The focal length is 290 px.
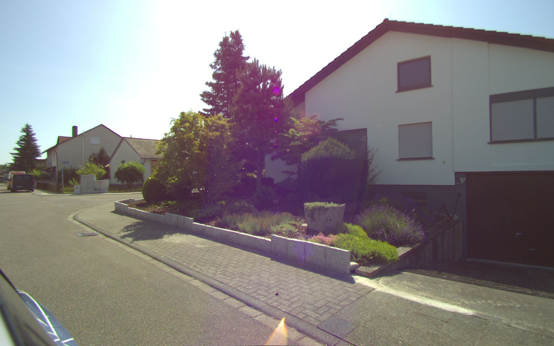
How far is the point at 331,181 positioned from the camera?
8595 mm

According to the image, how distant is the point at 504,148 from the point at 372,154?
4.43 m

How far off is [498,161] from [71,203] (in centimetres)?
2050

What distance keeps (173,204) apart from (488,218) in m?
11.9

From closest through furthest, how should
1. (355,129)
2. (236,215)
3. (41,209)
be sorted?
1. (236,215)
2. (355,129)
3. (41,209)

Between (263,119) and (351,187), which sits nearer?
(351,187)

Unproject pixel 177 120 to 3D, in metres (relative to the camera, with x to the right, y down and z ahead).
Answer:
(-3.26, -1.70, 9.83)

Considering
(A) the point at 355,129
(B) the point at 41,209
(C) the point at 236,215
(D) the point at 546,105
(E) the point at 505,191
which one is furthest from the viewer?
(B) the point at 41,209

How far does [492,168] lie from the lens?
32.8 feet

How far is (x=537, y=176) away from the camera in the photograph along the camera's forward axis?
9648 millimetres

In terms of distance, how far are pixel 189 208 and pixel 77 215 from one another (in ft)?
16.9

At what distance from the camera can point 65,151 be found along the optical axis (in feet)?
150

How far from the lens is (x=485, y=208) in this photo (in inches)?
412

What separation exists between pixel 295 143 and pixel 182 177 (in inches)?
163

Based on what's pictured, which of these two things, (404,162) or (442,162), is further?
(404,162)

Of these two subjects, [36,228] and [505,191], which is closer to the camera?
[36,228]

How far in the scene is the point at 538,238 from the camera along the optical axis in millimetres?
9624

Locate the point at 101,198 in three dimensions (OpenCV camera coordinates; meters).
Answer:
(-12.09, 1.84, 20.29)

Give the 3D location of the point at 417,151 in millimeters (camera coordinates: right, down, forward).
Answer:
(5771, -782, 11470)

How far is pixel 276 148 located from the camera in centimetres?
1141

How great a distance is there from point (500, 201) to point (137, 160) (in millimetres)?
32212

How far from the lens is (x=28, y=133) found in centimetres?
6672

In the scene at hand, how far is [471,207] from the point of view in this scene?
10.7 meters
